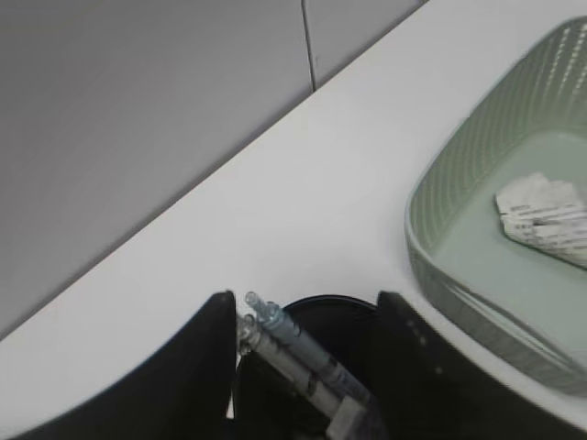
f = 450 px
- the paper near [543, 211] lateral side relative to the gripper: Right
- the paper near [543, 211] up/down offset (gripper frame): 4 cm down
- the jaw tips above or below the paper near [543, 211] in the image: Below
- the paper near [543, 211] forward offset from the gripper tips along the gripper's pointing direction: 18 cm
